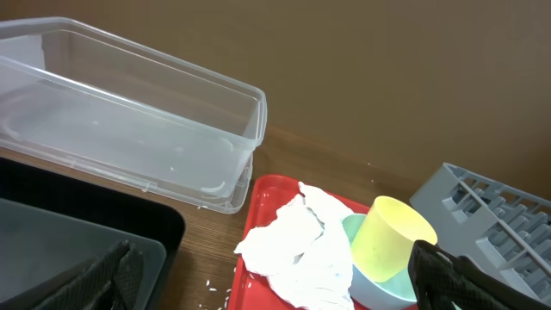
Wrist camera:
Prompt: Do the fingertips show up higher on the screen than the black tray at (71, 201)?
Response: No

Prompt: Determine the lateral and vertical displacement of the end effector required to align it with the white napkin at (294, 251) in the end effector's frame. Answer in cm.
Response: Right 2.0 cm, down 16.4 cm

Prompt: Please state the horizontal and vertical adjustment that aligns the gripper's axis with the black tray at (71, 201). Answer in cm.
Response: Left 18.8 cm, down 7.8 cm

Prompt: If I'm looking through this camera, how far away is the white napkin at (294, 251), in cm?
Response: ~31.5 cm

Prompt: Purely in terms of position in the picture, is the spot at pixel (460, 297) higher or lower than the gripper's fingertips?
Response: Lower

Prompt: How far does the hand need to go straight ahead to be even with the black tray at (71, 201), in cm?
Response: ~13.9 cm

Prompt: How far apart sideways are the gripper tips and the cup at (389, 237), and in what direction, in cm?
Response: Right 12.1 cm

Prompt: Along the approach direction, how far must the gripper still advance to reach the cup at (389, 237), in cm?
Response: ~15.9 cm

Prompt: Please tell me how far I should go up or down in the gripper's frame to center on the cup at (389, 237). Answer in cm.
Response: Down 13.8 cm

